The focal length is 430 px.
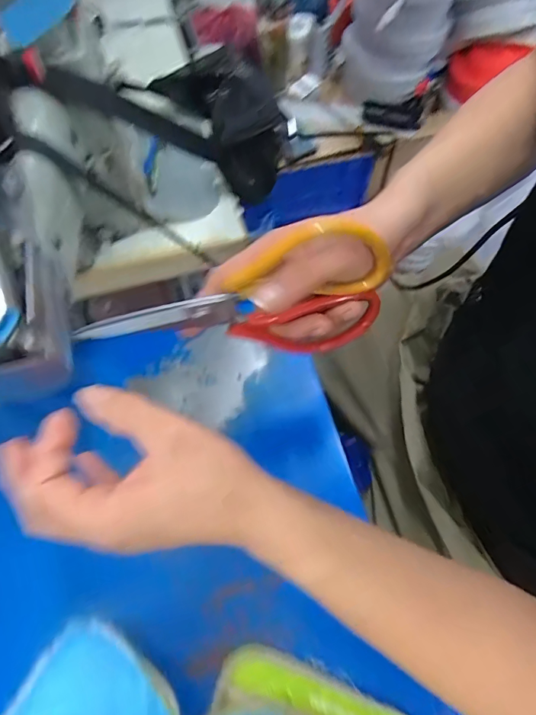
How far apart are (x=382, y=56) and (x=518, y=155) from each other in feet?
2.49

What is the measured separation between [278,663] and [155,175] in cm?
51.3

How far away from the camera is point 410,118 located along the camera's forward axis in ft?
3.11

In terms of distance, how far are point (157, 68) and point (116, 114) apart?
45.0cm

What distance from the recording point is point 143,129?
1.403 ft

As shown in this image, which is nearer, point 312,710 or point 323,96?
point 312,710

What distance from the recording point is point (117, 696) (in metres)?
0.35

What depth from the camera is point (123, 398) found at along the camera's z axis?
244 millimetres

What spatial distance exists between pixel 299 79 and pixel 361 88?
0.17m

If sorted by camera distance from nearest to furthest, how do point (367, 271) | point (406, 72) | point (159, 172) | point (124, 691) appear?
1. point (367, 271)
2. point (124, 691)
3. point (159, 172)
4. point (406, 72)

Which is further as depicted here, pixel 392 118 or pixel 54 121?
pixel 392 118

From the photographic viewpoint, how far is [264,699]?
360 millimetres

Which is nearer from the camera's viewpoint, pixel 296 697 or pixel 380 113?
pixel 296 697

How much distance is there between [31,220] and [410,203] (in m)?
0.27

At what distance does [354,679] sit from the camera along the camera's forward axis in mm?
379

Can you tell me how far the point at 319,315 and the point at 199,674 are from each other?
12.85 inches

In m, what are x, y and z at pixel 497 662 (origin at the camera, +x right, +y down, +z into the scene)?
(0.128, 0.170, 0.241)

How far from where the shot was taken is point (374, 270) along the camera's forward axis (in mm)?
284

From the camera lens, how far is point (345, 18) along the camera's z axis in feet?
3.18

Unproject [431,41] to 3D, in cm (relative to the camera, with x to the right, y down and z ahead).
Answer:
(34.6, -66.6, 90.7)

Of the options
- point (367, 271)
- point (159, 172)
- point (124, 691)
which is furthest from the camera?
point (159, 172)

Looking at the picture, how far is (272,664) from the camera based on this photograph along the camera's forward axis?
1.249 ft

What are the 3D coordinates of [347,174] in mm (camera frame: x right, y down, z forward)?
(185, -426, 1004)
